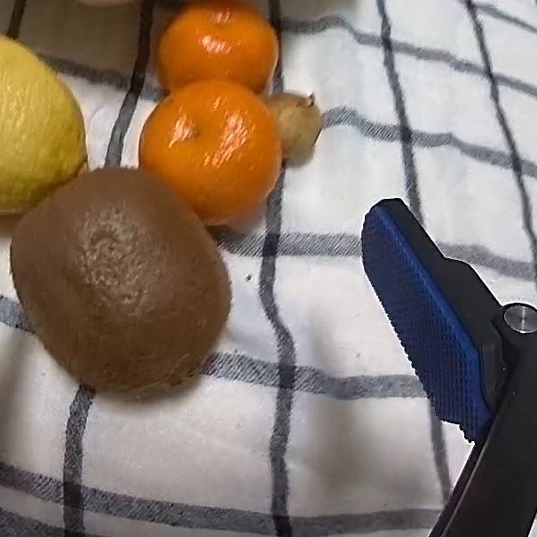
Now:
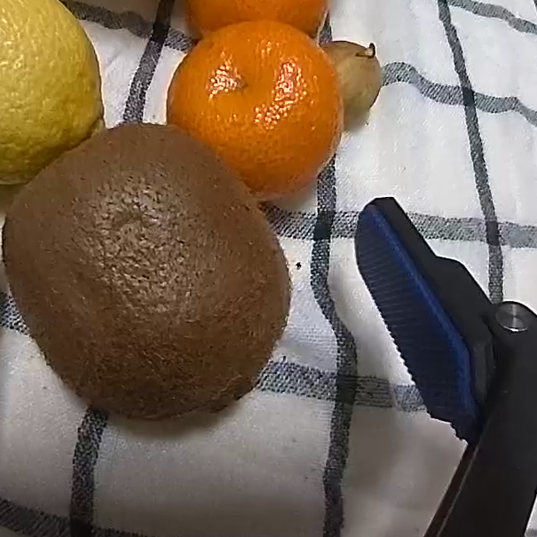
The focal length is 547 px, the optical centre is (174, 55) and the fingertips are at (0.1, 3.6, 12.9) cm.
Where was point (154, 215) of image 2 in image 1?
[121, 233]
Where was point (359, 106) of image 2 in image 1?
[301, 147]
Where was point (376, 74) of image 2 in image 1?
[317, 119]
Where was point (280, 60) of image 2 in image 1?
[226, 114]
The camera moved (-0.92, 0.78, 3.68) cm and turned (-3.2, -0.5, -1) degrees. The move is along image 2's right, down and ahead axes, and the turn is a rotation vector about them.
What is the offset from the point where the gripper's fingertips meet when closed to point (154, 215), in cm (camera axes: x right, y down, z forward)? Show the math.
Same point in image 1: (121, 233)
Lens distortion: too large to triangulate
Depth ~ 9.5 cm
Right of the camera = (x - centre x) * depth / focal length = (154 - 174) * 9.5 / 547 = -0.3 cm
Down from the camera = (y - centre y) * depth / focal length = (215 - 55) * 9.5 / 547 = 2.8 cm
From the fingertips = (right, down, depth) - fingertips = (-0.3, 2.8, 9.5) - (0.1, 3.6, 12.9) = (-0.4, -0.8, -3.4) cm
Between the fingers? maybe
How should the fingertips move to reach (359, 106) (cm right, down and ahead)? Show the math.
Same point in image 1: (301, 147)
Lens distortion: too large to triangulate
Depth ~ 16.1 cm
Right of the camera ~ 5.7 cm
Down from the camera ~ 1.6 cm
From the fingertips = (right, down, depth) - fingertips = (5.7, 1.6, 16.1) - (0.1, 3.6, 12.9) = (5.6, -2.0, 3.2) cm
Between the fingers? no
